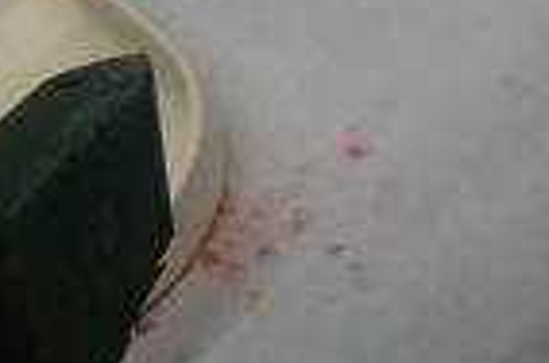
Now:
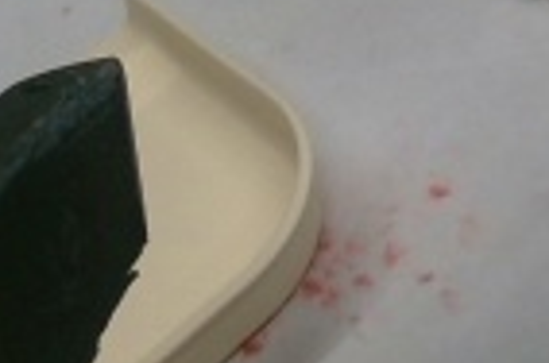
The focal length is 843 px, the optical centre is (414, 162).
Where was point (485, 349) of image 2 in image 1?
[394, 331]
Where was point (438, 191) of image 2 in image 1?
[355, 149]
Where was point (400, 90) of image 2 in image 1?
[321, 34]
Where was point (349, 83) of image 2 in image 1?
[267, 25]
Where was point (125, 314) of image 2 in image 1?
hidden
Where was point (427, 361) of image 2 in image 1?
[330, 343]
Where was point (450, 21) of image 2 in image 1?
out of view
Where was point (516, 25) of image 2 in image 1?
out of view
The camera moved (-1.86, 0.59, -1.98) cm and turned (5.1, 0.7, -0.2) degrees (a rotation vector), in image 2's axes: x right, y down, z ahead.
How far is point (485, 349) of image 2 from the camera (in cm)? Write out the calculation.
Same point in image 1: (394, 331)
Lens distortion: small
Corrected for the turn = (394, 331) rotated by (-5.1, -0.7, 0.2) degrees = (382, 411)
Shift in x = 382 - 485 = -103 px
Pixels from centre = 382 - 414 = -32 px
Depth = (focal length · move right - pixels from centre · move ahead) / shift = (843 · (-1.86) - (-32) · (-1.98)) / (-103) = (-1567.98 - 63.36) / (-103) = -1631.34 / (-103) = 15.8 cm
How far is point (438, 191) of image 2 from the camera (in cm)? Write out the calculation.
Same point in image 1: (355, 149)
Lens distortion: small
Corrected for the turn = (355, 149) rotated by (-5.1, -0.7, 0.2) degrees = (344, 224)
Shift in x = 344 - 438 = -94 px
Pixels from centre = 344 - 414 = -70 px
Depth = (focal length · move right - pixels from centre · move ahead) / shift = (843 · (-1.86) - (-70) · (-1.98)) / (-94) = (-1567.98 - 138.6) / (-94) = -1706.58 / (-94) = 18.2 cm
